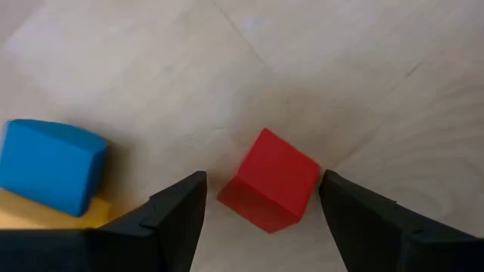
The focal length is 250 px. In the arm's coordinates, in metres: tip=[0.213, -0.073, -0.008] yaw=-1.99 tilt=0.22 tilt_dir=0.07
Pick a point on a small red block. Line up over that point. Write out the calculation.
Small red block: at (270, 181)
Going straight down, the gripper lands at: (265, 178)
Offset right in the image ≈ 0.002 m
Offset up in the image ≈ 0.004 m
Image right, in the arm's axes = (cos(yaw), sin(yaw)) = (cos(-1.99), sin(-1.99)) = (-0.407, -0.913)
Image up, in the arm's axes = (-sin(yaw), cos(yaw)) = (0.913, -0.407)
Move = offset right * image right + offset up * image up = 0.002 * (-0.407, -0.913) + 0.004 * (0.913, -0.407) = (0.003, -0.003) m
New position = tip + move = (0.213, -0.073) + (0.003, -0.003) = (0.216, -0.076) m
Length of the move = sqrt(0.003^2 + (-0.003)^2) = 0.004 m
Already lined up (within 0.02 m)? 0.004 < 0.02, so yes
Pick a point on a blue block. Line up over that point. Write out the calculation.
Blue block: at (49, 164)
Going straight down, the gripper lands at: (265, 178)
Offset right in the image ≈ -0.086 m
Offset up in the image ≈ 0.010 m
Image right, in the arm's axes = (cos(yaw), sin(yaw)) = (cos(-1.99), sin(-1.99)) = (-0.407, -0.913)
Image up, in the arm's axes = (-sin(yaw), cos(yaw)) = (0.913, -0.407)
Move = offset right * image right + offset up * image up = -0.086 * (-0.407, -0.913) + 0.010 * (0.913, -0.407) = (0.044, 0.074) m
New position = tip + move = (0.213, -0.073) + (0.044, 0.074) = (0.257, 0.001) m
Length of the move = sqrt(0.044^2 + 0.074^2) = 0.086 m
Already lined up (within 0.02 m)? 0.086 >= 0.02, so no
